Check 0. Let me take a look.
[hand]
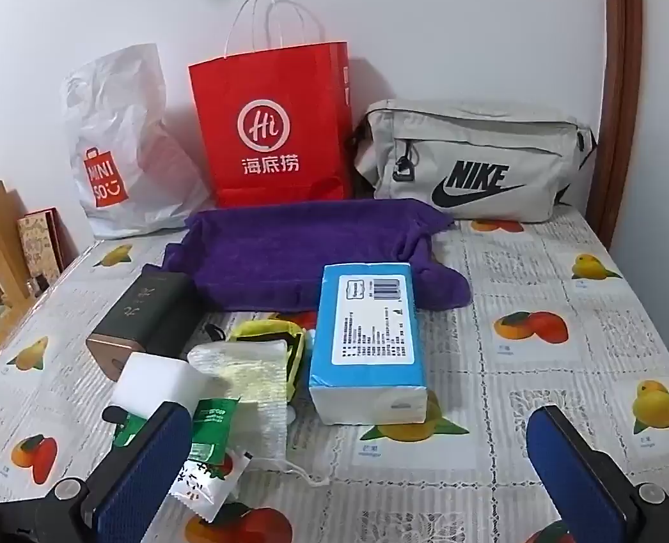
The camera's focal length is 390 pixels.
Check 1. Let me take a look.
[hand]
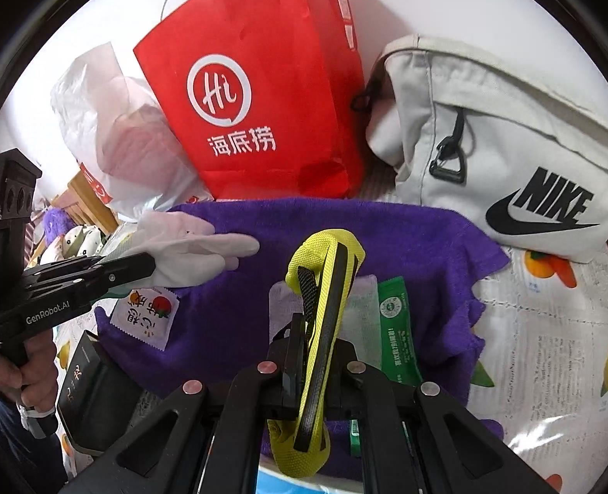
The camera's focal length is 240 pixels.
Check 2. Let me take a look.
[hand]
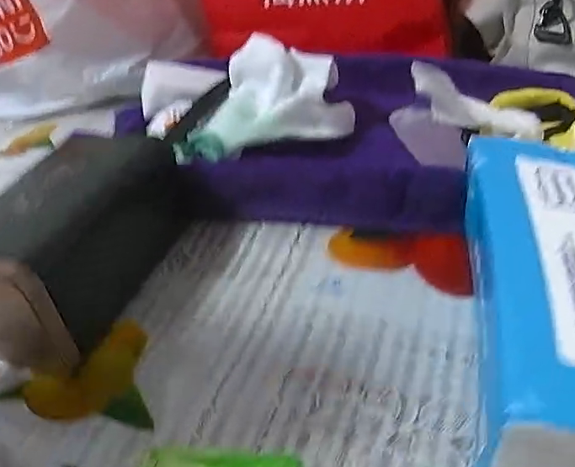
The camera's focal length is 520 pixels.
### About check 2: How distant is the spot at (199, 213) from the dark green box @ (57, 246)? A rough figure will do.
Approximately 10 centimeters.

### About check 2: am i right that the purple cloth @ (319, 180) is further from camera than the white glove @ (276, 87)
No.

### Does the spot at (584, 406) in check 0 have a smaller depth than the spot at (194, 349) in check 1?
No.

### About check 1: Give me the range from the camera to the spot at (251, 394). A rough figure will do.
Approximately 6 centimeters.

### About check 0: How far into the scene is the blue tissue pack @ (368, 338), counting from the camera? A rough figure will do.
Approximately 31 centimeters.

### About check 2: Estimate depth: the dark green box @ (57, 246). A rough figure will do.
Approximately 20 centimeters.

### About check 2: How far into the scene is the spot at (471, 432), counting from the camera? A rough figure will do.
Approximately 17 centimeters.

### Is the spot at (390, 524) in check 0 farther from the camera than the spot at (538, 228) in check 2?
Yes.

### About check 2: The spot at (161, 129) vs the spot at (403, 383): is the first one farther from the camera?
Yes.

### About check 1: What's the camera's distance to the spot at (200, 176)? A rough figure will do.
Approximately 32 centimeters.

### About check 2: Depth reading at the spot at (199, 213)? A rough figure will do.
Approximately 29 centimeters.

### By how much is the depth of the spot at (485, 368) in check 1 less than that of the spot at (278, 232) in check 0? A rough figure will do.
47 centimeters.

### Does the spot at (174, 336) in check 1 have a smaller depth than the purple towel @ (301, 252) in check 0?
Yes.

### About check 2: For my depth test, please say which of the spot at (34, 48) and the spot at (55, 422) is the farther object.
The spot at (34, 48).

